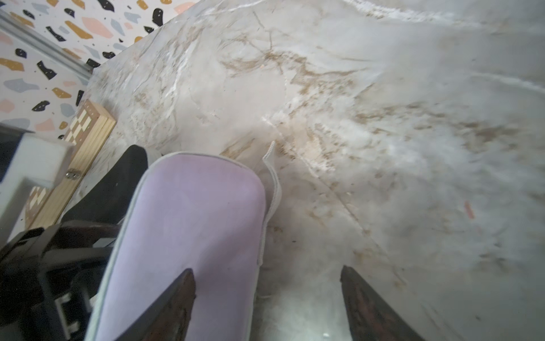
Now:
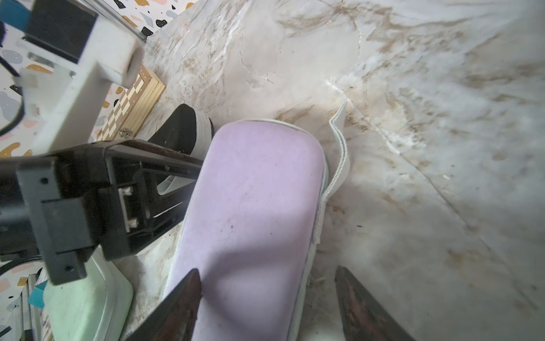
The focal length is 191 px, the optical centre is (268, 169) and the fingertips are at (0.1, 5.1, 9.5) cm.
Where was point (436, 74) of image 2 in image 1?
[338, 112]
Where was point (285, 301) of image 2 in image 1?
[238, 322]
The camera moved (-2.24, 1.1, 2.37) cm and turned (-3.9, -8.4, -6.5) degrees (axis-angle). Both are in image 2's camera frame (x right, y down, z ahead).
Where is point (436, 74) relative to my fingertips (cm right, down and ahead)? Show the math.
Same point in image 1: (338, 112)
Lens distortion: small
With the camera's turn undone = (338, 112) rotated by (3.9, 8.4, 6.5) degrees = (381, 104)
Disparity in x = 381 − 436 = -55 px
Pixels from centre = 381 − 268 = 113 px
Depth = (focal length × move right − pixels from centre × move ahead) / disparity = (191 × (-2.24) − 113 × 2.37) / (-55) = (-427.84 − 267.81) / (-55) = -695.65 / (-55) = 12.6 cm
Right of the camera ≈ 11.1 cm
Down from the camera ≈ -5.9 cm
Offset = (right, down, depth) − fingertips = (11.1, -5.9, 12.6) − (0.1, 5.1, 9.5) = (11.0, -11.0, 3.1) cm
Between the fingers? no
